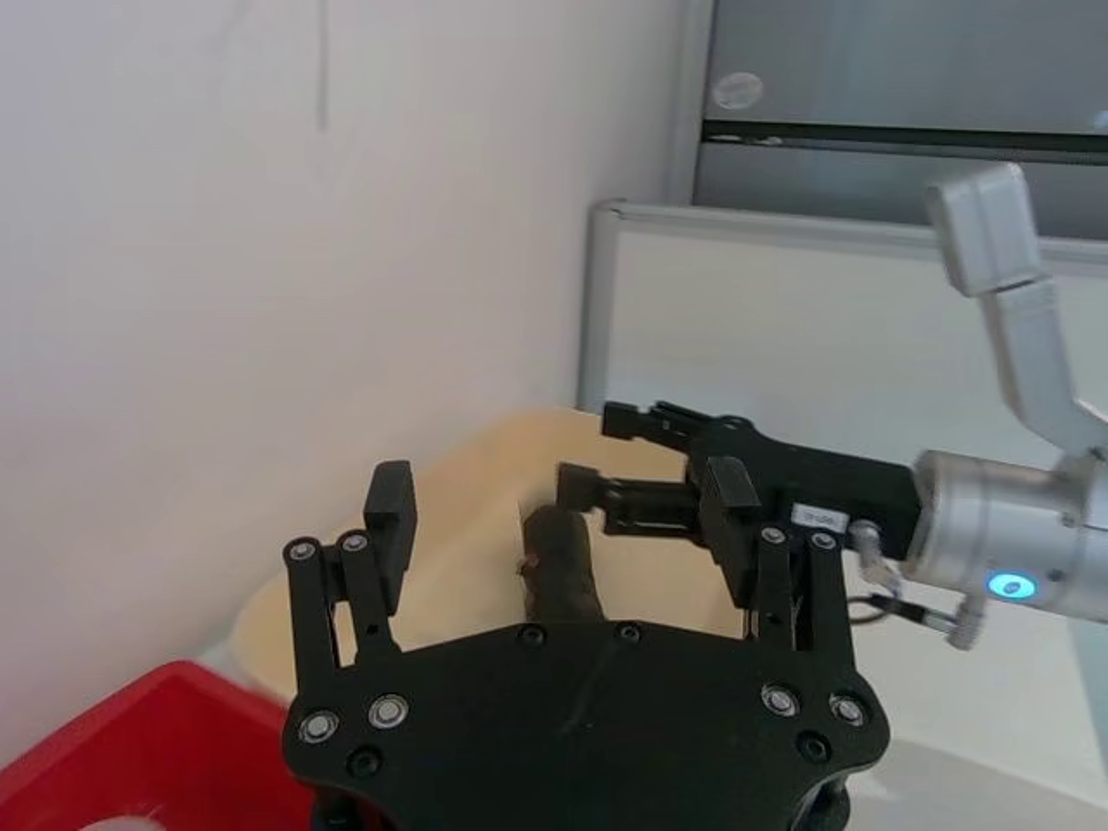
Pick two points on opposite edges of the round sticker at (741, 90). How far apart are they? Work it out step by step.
Real size ≈ 7.6 cm
Endpoints: (714, 90), (762, 90)
Apparent size = 762 − 714 = 48 px
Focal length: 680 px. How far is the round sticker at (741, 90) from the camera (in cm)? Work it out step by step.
Distance from the camera = focal length × real size / apparent size = 680 × 7.6 / 48 = 107.7 cm
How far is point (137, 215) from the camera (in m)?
0.34
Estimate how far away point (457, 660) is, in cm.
11.7
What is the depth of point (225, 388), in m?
0.42
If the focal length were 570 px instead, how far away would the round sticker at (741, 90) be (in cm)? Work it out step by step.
Distance from the camera = focal length × real size / apparent size = 570 × 7.6 / 48 = 90.2 cm
